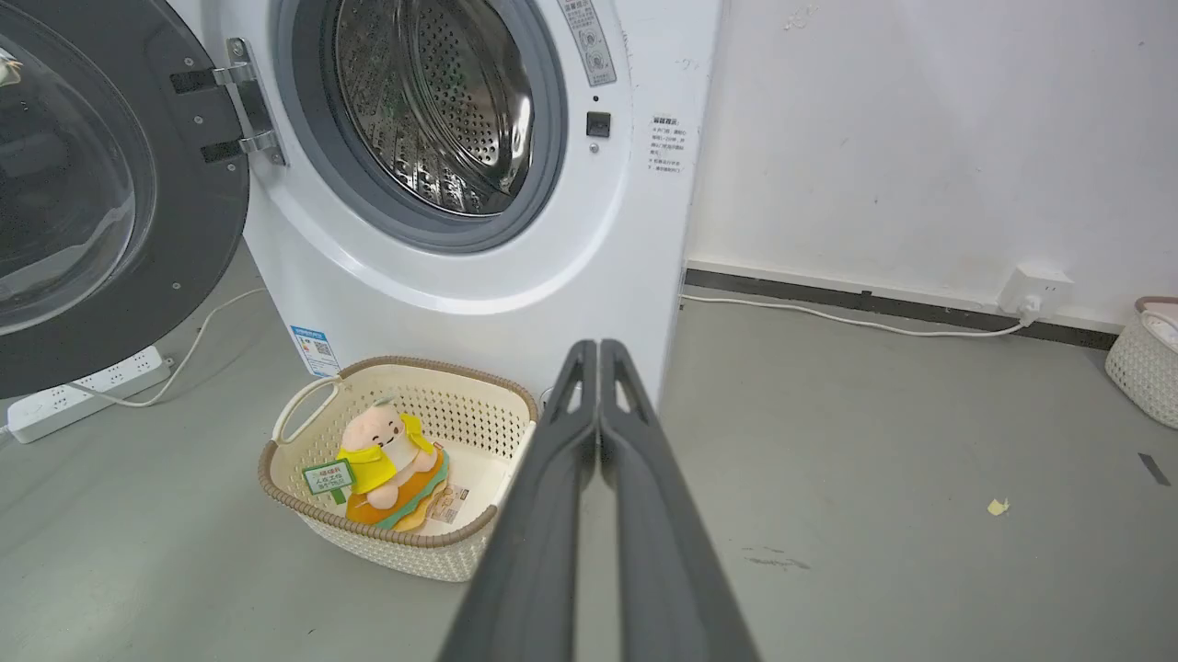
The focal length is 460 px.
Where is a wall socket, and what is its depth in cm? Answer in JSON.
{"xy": [1036, 288], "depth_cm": 85.0}
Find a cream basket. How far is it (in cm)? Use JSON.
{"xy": [472, 407], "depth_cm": 65.4}
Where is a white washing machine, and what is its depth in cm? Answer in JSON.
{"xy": [447, 141], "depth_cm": 76.5}
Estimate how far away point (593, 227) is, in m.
0.496
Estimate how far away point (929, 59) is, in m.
0.722
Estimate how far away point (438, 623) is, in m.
0.519
